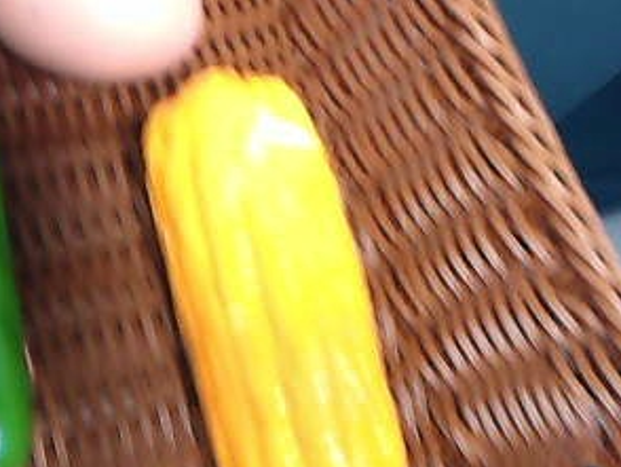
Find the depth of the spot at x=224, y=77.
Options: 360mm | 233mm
233mm
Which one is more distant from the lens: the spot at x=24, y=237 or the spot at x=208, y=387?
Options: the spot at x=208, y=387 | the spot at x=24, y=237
the spot at x=24, y=237
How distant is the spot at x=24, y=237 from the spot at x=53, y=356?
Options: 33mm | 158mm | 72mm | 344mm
33mm
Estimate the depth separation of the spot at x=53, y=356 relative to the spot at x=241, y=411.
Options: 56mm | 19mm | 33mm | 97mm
33mm
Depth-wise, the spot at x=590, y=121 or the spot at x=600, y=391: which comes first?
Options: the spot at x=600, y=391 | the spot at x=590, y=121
the spot at x=600, y=391
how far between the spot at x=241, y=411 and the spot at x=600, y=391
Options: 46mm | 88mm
88mm
